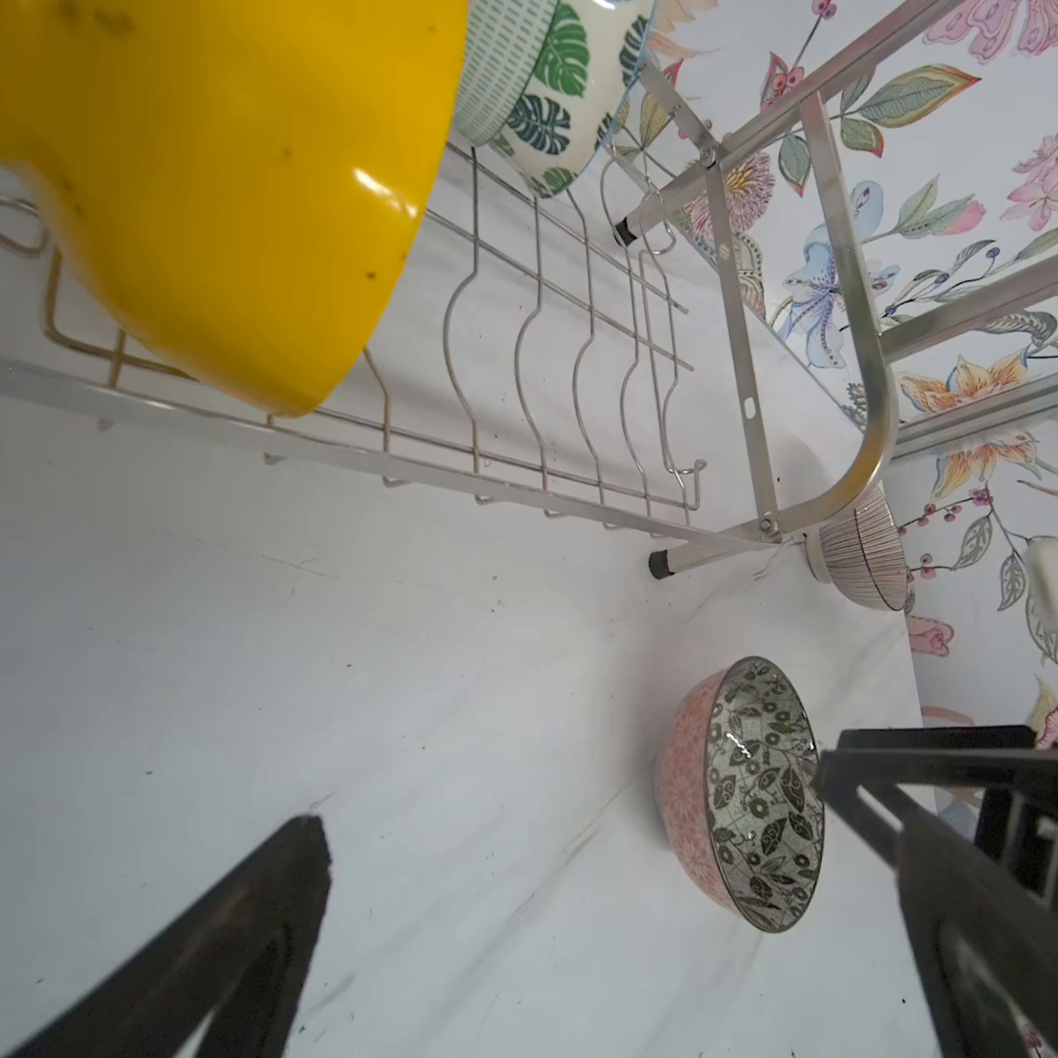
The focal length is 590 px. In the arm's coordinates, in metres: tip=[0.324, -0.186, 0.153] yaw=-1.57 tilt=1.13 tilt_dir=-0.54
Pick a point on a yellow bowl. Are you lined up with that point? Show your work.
Yellow bowl: at (220, 141)
Spot straight below the gripper: (262, 832)
Error right in the picture ≈ -0.073 m
Error up in the picture ≈ 0.097 m
Picture right, in the arm's axes = (cos(yaw), sin(yaw)) = (cos(-1.57), sin(-1.57)) = (0.001, -1.000)
Picture up, in the arm's axes = (-sin(yaw), cos(yaw)) = (1.000, 0.001)
Move = error right * picture right + error up * picture up = -0.073 * (0.001, -1.000) + 0.097 * (1.000, 0.001) = (0.097, 0.073) m
Target = tip + move = (0.324, -0.186) + (0.097, 0.073) = (0.421, -0.113) m
Length of the move = sqrt(0.097^2 + 0.073^2) = 0.121 m
Lined up (within 0.02 m)? 0.121 >= 0.02, so no
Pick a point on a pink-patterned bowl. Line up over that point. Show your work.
Pink-patterned bowl: at (738, 758)
Spot straight below the gripper: (262, 832)
Error right in the picture ≈ 0.248 m
Error up in the picture ≈ 0.028 m
Picture right, in the arm's axes = (cos(yaw), sin(yaw)) = (cos(-1.57), sin(-1.57)) = (0.001, -1.000)
Picture up, in the arm's axes = (-sin(yaw), cos(yaw)) = (1.000, 0.001)
Move = error right * picture right + error up * picture up = 0.248 * (0.001, -1.000) + 0.028 * (1.000, 0.001) = (0.028, -0.248) m
Target = tip + move = (0.324, -0.186) + (0.028, -0.248) = (0.352, -0.434) m
Length of the move = sqrt(0.028^2 + (-0.248)^2) = 0.250 m
Already lined up (within 0.02 m)? 0.250 >= 0.02, so no
